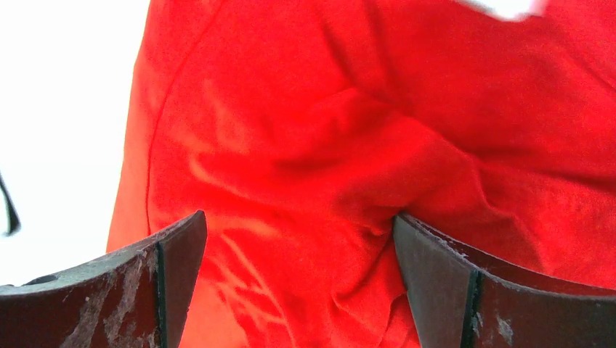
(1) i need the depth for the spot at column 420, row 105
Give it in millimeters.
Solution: ~127 mm
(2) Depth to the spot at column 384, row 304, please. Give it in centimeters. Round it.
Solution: ~14 cm
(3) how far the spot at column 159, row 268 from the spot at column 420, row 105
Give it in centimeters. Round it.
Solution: ~11 cm
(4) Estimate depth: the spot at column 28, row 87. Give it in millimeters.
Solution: ~295 mm
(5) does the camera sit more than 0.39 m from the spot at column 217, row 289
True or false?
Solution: False
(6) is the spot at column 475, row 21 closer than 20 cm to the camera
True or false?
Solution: True
